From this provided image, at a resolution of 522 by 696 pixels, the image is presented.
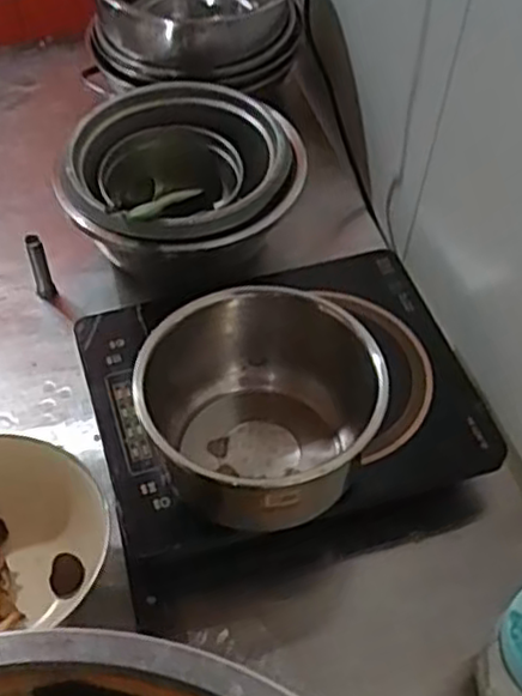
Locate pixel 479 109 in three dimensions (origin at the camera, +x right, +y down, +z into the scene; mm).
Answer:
(225, -242, 883)

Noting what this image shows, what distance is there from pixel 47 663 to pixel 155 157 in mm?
819

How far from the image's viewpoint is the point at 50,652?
0.208 metres

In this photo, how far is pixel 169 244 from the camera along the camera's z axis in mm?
821

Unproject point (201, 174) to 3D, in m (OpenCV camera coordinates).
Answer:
(-0.070, -0.200, 0.976)

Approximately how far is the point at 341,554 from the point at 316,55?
2.395ft

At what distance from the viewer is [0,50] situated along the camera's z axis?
46.36 inches

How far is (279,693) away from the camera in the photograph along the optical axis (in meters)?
0.201

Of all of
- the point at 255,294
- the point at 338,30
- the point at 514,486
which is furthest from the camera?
the point at 338,30

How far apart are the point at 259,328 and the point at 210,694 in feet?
1.695

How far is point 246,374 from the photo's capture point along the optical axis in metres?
0.748

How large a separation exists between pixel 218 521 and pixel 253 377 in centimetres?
14.9

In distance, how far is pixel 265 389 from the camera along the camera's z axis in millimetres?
744

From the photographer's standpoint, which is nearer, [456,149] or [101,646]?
[101,646]

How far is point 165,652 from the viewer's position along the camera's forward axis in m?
0.207

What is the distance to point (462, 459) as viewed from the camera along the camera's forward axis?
72.4 cm

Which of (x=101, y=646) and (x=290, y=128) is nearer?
(x=101, y=646)

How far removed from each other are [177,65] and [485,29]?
1.262ft

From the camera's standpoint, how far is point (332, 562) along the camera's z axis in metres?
0.740

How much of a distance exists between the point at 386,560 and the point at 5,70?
32.93 inches

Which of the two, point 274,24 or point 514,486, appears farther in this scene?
point 274,24

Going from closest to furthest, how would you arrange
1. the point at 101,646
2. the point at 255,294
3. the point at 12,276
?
the point at 101,646 → the point at 255,294 → the point at 12,276

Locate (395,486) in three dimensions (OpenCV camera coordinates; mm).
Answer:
(119, 123, 712)
